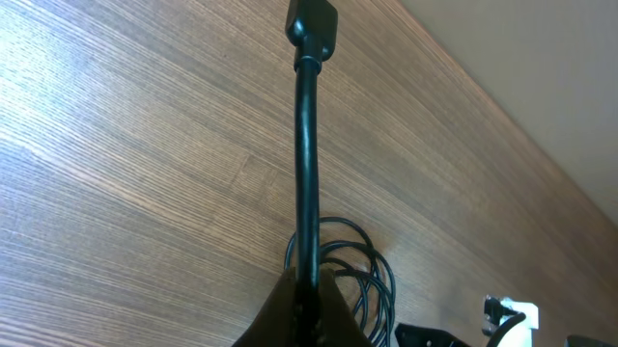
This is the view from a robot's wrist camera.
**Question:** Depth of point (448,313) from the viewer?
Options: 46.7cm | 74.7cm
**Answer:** 46.7cm

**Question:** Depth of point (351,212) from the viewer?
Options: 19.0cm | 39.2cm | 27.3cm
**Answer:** 39.2cm

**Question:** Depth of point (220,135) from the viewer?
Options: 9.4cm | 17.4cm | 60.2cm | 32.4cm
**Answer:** 32.4cm

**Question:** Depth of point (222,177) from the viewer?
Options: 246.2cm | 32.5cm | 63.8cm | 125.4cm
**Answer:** 32.5cm

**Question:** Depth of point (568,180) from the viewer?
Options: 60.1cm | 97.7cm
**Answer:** 60.1cm

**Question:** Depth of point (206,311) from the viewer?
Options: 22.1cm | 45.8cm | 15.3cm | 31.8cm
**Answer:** 31.8cm

